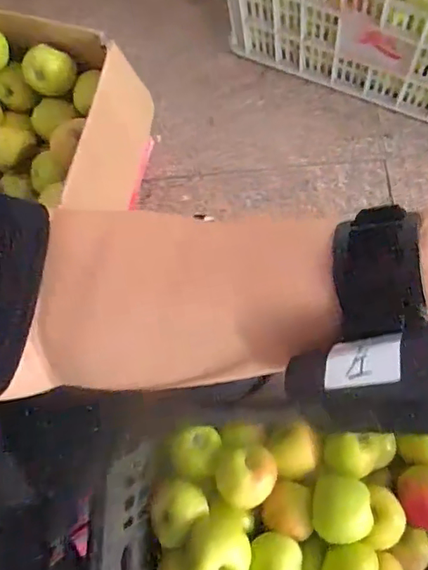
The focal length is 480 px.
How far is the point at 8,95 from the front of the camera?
0.713 meters

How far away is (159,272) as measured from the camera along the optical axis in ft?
0.751

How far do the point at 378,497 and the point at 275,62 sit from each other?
0.709 m

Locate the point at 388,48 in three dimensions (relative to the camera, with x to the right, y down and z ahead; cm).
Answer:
(26.5, -35.6, 66.6)

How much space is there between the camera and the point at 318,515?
0.499 m

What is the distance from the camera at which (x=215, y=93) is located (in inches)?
34.33

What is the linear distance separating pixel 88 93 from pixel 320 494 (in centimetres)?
58.2

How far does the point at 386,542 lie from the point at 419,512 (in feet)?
0.174

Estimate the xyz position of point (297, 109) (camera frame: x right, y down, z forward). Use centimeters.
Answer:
(15.5, -31.5, 82.6)

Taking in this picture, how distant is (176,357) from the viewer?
0.234 m

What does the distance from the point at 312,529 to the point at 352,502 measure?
5.6 cm

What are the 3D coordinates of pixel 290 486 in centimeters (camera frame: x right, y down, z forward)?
(8.9, 21.9, 52.3)

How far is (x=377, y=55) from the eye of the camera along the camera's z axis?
692mm

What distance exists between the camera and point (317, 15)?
2.253 feet

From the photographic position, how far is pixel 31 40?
66.4 centimetres

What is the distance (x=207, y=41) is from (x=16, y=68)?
33.4cm

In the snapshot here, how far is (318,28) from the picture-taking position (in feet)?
2.324

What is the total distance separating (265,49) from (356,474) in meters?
0.691
